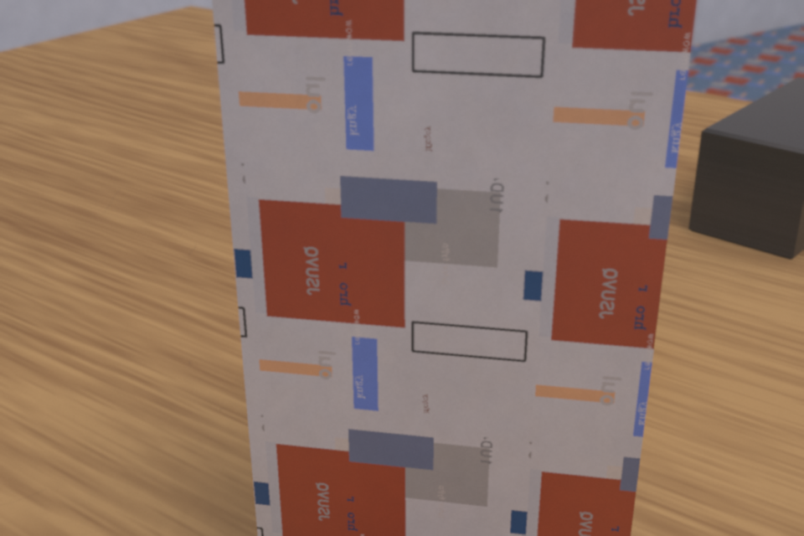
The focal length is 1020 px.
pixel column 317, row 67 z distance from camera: 19 centimeters.
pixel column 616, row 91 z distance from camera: 18 centimeters.
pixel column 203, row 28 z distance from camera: 86 centimeters.
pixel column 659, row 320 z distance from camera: 41 centimeters.
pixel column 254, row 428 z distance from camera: 23 centimeters.
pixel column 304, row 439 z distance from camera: 22 centimeters.
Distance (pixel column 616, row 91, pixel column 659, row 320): 24 centimeters.
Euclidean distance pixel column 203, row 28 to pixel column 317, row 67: 71 centimeters.
